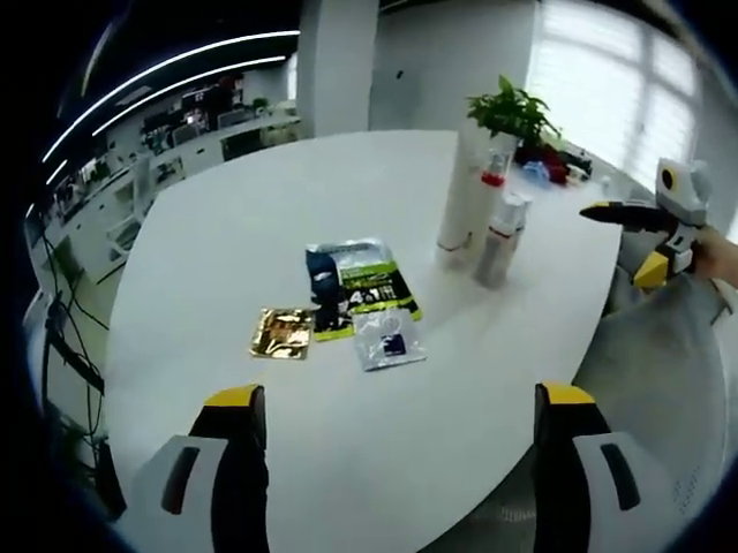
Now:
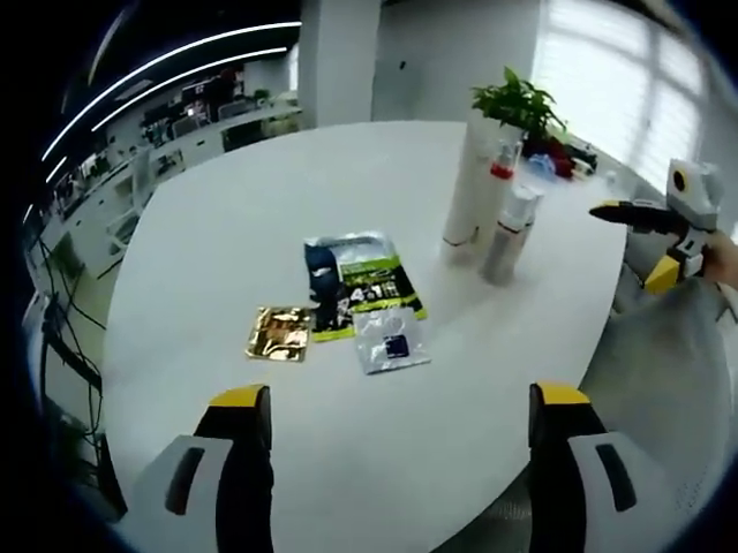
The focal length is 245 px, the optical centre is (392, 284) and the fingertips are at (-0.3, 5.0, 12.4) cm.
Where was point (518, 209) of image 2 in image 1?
[508, 214]
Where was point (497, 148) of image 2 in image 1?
[487, 157]
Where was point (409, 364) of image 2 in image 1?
[406, 361]
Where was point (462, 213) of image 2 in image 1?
[456, 220]
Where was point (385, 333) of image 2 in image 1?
[383, 333]
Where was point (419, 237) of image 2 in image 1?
[414, 244]
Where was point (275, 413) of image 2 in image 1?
[268, 412]
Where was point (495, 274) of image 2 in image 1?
[488, 278]
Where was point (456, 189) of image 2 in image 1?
[448, 197]
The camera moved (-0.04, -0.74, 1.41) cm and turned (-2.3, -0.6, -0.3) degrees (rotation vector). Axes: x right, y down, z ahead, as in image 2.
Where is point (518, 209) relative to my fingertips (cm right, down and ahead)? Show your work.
Match in image 1: (508, 214)
Lens distortion: too large to triangulate
Estimated depth: about 22.1 cm
Right of the camera: about 13.0 cm
Down from the camera: about -7.8 cm
Offset = (right, down, depth) - fingertips = (13.0, -7.8, 22.1) - (-0.3, 5.0, 12.4) = (13.3, -12.8, 9.7) cm
Would the fingertips close on that exact spot? no
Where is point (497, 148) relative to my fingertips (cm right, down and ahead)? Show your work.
Match in image 1: (487, 157)
Lens distortion: too large to triangulate
Estimated depth: about 22.7 cm
Right of the camera: about 11.9 cm
Down from the camera: about -15.4 cm
Offset = (right, down, depth) - fingertips = (11.9, -15.4, 22.7) - (-0.3, 5.0, 12.4) = (12.2, -20.4, 10.3) cm
Would the fingertips close on that exact spot? no
